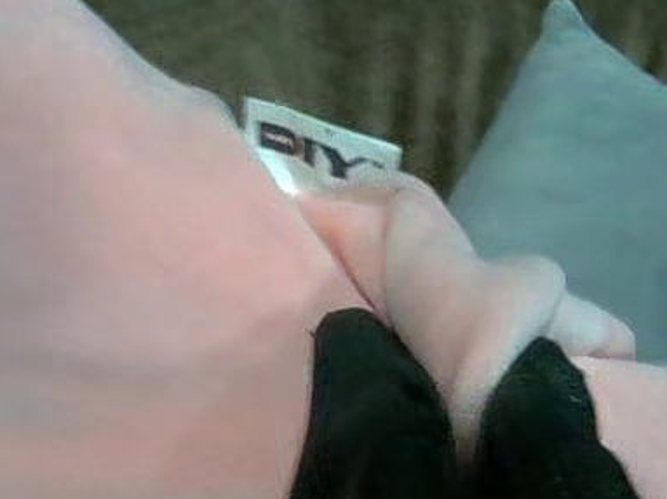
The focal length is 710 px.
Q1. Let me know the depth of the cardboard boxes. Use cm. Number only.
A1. Not in frame.

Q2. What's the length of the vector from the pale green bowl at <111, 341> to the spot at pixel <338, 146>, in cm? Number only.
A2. Not in frame.

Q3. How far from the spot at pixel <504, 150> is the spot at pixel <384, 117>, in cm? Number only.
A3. 8.3

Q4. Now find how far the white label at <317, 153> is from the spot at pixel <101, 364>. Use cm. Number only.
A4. 32.1

